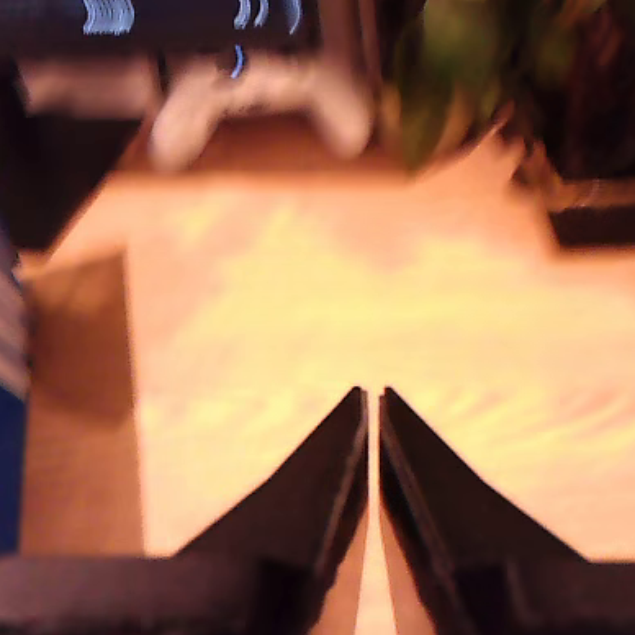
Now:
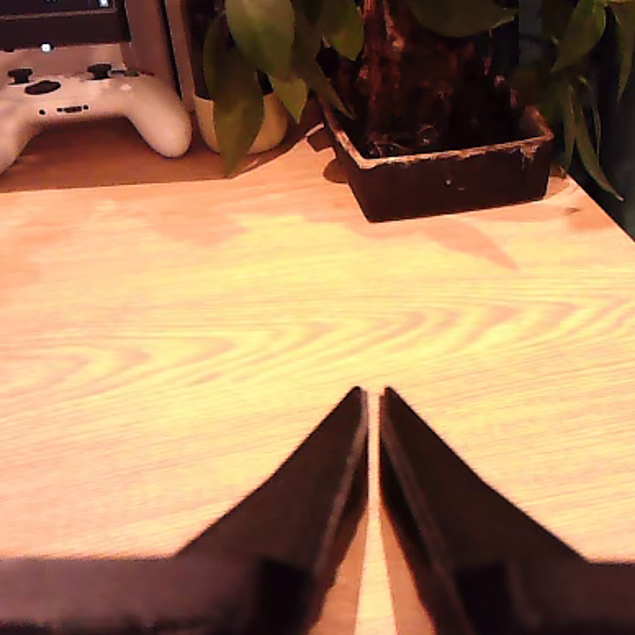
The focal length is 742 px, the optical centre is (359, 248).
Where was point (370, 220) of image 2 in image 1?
[557, 257]
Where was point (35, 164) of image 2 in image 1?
[220, 156]
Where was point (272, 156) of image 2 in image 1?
[455, 158]
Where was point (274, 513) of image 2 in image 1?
on the gripper
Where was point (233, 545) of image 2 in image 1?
on the gripper
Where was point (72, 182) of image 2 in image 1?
[254, 180]
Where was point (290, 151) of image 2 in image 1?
[472, 154]
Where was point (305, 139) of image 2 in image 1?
[489, 139]
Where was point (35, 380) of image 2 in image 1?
[217, 422]
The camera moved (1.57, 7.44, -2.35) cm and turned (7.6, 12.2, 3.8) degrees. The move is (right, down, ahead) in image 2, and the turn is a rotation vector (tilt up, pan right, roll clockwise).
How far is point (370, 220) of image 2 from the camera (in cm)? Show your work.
Match in image 1: (557, 257)
Lens distortion: small
Corrected for the turn = (557, 257) rotated by (-7.6, -12.2, -3.8) degrees = (399, 347)
Parallax in y = 347 − 220 = 127 px
Pixels from centre = 347 − 248 = 99 px
Depth = (focal length × move down − pixels from centre × move ahead) / parallax = (742 × 7.44 − 99 × (-2.35)) / 127 = (5520.48 − (-232.65)) / 127 = 5753.13 / 127 = 45.3 cm
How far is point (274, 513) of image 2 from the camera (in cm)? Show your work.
Match in image 1: it moves with the camera, so can't triangulate
Depth ≈ 8.7 cm
